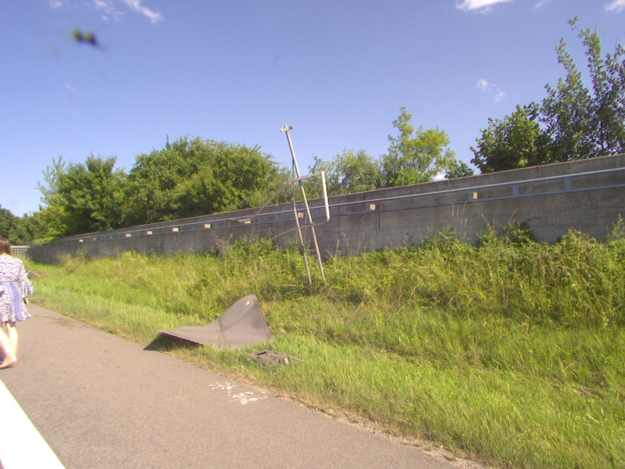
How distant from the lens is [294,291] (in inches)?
383

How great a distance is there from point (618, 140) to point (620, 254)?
3187 mm

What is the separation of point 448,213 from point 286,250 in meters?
4.84

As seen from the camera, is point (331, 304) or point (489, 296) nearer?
point (489, 296)

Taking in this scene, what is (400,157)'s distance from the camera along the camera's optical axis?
40.4 ft

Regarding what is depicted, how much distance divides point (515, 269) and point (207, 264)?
815cm

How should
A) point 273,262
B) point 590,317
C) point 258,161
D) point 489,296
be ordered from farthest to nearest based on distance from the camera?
point 258,161
point 273,262
point 489,296
point 590,317

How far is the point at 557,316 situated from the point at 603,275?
85cm

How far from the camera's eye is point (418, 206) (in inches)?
367

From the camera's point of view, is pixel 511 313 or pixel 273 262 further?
pixel 273 262

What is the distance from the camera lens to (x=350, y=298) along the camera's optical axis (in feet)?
28.7

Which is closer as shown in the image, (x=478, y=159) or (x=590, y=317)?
(x=590, y=317)

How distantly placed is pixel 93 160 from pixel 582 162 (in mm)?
27168

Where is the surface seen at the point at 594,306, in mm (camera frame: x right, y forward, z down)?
(3875, 5775, 946)

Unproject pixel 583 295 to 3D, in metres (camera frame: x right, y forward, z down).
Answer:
(3.83, 5.95, 0.83)

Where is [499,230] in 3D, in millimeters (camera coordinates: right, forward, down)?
(3533, 8014, -69)

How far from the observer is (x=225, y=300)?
440 inches

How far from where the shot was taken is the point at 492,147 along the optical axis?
9.57 m

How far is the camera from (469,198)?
845cm

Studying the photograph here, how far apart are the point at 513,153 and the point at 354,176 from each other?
4459 mm

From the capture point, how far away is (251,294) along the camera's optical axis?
34.7 feet

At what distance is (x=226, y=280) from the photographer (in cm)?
1204

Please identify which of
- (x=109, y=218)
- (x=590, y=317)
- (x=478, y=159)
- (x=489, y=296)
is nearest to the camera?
(x=590, y=317)
